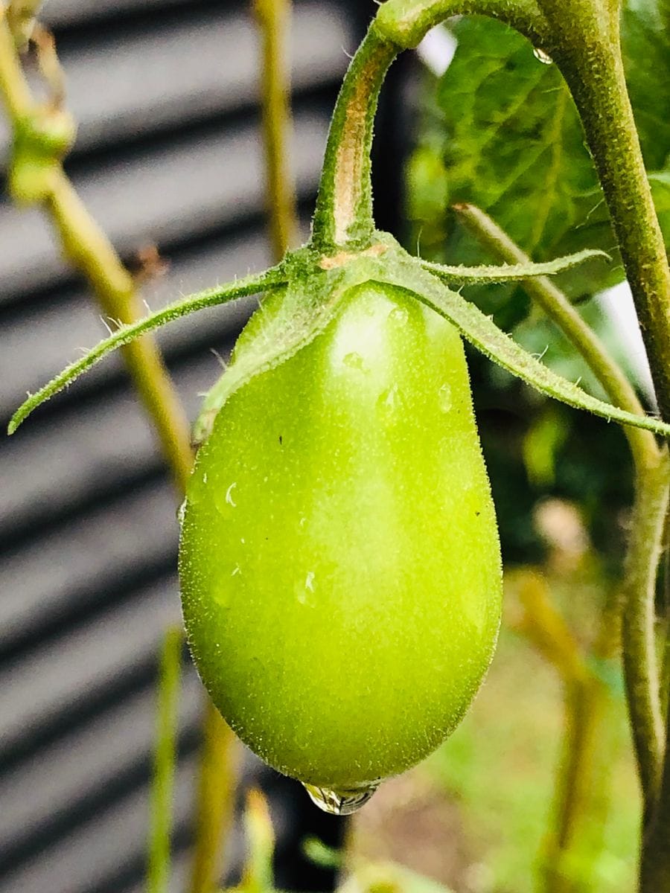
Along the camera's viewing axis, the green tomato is 15.8 cm out.
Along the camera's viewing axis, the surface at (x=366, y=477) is 16.0 cm out.
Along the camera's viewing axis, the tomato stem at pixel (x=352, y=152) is 16.4 cm out.
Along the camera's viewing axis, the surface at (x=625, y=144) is 14.9 cm out.
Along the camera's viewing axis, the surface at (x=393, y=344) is 16.4 cm out.
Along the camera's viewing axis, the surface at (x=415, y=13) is 15.1 cm out.
